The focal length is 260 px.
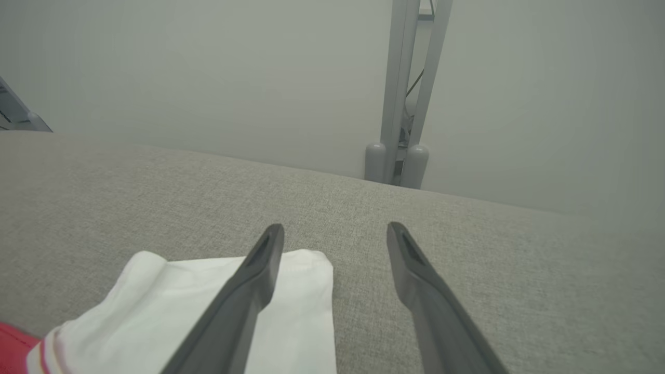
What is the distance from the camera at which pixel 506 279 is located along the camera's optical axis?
0.179 metres

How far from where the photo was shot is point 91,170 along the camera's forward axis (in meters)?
0.261

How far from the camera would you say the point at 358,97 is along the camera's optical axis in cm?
42.0

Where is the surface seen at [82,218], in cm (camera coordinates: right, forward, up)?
(-20.7, 20.7, -2.7)

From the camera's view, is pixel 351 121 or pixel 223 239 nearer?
pixel 223 239

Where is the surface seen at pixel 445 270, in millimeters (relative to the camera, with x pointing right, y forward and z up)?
(82, 181, -61)

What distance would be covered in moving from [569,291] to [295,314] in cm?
19.1

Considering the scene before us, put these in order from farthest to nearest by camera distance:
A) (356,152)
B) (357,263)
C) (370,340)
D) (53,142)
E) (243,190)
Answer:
(356,152)
(53,142)
(243,190)
(357,263)
(370,340)

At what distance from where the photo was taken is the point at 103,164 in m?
0.269

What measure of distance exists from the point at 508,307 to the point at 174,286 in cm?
21.3

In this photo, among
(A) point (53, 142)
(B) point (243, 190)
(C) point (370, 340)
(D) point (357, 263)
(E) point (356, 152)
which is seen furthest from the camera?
(E) point (356, 152)

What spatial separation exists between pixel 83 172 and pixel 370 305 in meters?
0.309

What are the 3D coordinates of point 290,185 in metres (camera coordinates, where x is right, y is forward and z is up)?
(-0.038, 0.247, 0.000)

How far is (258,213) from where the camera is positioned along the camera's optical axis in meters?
0.216

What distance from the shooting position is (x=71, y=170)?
26.1cm

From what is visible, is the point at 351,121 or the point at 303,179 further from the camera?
the point at 351,121

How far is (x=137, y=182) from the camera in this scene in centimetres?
24.4

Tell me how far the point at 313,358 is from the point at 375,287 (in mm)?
57

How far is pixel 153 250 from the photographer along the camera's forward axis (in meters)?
0.184

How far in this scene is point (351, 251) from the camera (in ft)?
0.622

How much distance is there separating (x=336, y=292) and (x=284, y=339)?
4.1 centimetres

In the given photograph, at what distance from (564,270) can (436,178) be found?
12.41 inches
